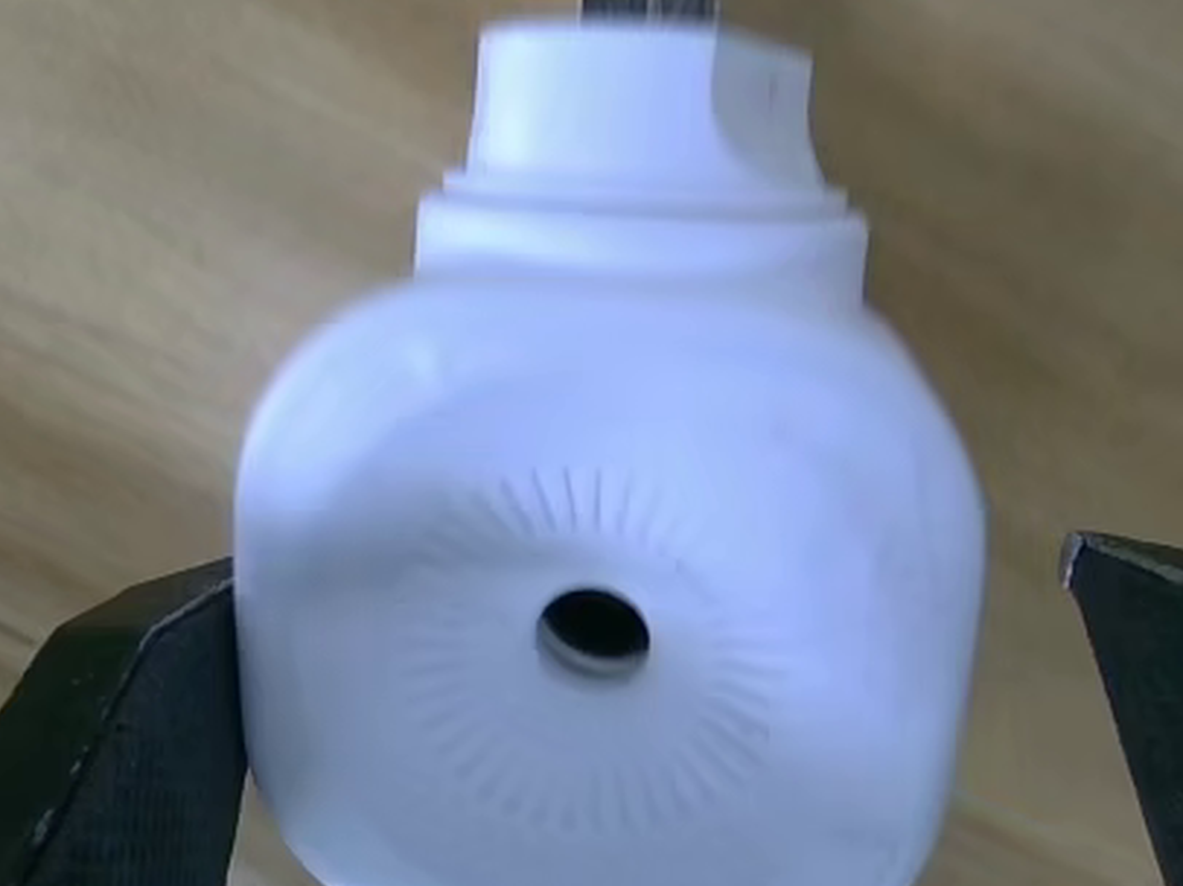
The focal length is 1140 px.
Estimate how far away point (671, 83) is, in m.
0.086
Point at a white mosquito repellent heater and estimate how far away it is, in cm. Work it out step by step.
Position in the image: (613, 523)
Endpoints: (296, 353), (952, 435)
Apparent span = √((952 − 296)² + (435 − 353)²) = 661 px
Real span ≈ 4.8 cm
Distance = focal length × real span / apparent span = 1140 × 4.8 / 661 = 8.3 cm
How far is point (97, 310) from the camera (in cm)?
12.5
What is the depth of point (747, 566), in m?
0.079
